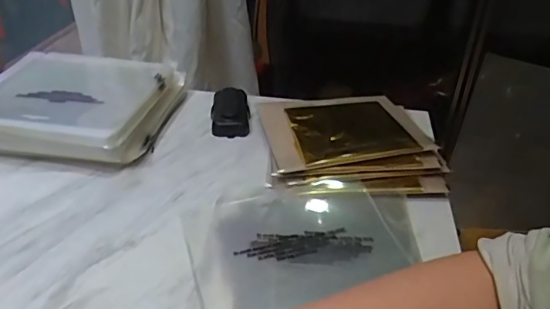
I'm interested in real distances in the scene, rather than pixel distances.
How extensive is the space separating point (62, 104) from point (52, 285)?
10.07 inches

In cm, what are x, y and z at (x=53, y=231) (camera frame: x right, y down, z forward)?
(-22.1, 7.7, 46.1)

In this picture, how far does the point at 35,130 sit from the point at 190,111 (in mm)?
213

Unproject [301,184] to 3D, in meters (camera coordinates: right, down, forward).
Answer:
(0.029, 0.033, 0.516)

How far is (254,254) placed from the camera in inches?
17.53

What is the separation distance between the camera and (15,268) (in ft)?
1.377

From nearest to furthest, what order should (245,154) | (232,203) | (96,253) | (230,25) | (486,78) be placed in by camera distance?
(96,253) → (232,203) → (245,154) → (230,25) → (486,78)

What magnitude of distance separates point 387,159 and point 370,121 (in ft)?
0.284

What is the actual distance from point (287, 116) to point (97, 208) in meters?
0.262

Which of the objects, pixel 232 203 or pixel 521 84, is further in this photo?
pixel 521 84

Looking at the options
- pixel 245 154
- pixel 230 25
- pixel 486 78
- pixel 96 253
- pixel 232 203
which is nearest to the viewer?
pixel 96 253

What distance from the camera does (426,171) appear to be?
1.746 ft

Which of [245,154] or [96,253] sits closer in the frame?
[96,253]

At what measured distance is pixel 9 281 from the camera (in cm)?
40.8

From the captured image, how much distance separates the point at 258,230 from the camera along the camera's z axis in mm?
470

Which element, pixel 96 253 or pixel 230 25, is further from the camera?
pixel 230 25

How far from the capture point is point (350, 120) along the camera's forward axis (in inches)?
23.99

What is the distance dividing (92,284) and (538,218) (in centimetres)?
111.9

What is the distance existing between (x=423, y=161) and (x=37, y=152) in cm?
45.9

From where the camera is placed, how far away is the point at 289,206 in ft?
1.629

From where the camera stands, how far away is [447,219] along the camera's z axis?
0.493 metres

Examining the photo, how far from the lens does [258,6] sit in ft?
3.518

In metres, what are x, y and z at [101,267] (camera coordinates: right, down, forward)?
(-0.162, 0.105, 0.430)
